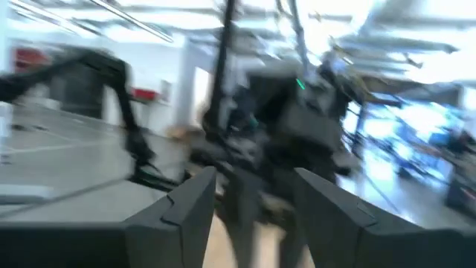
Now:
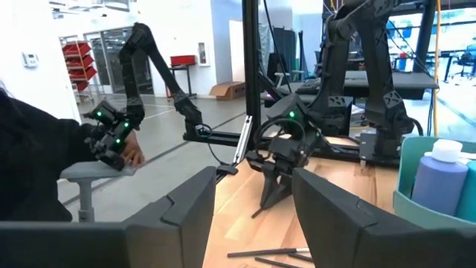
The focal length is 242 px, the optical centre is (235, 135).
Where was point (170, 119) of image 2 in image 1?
[114, 150]
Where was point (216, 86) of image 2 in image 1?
[171, 126]
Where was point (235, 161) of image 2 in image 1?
hidden
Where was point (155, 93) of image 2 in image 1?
[106, 119]
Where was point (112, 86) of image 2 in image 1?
[58, 103]
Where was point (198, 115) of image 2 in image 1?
[148, 157]
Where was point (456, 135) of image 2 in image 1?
hidden
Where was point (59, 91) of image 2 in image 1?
out of view
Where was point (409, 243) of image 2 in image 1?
on the gripper
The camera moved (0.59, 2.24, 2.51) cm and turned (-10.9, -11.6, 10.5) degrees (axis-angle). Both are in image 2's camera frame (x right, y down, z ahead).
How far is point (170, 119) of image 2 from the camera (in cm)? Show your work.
Same point in image 1: (114, 150)
Lens distortion: small
Corrected for the turn = (114, 150) rotated by (10.9, 11.6, -10.5) degrees = (171, 120)
Disparity in x = 171 - 170 = 1 px, too small to triangulate
Depth by eye ≈ 440.8 cm
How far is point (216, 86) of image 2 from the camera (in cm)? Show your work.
Same point in image 1: (171, 126)
Lens distortion: small
Corrected for the turn = (171, 126) rotated by (10.9, 11.6, -10.5) degrees = (216, 88)
Disparity in y = 88 - 86 = 2 px, too small to triangulate
Depth by eye ≈ 569.7 cm
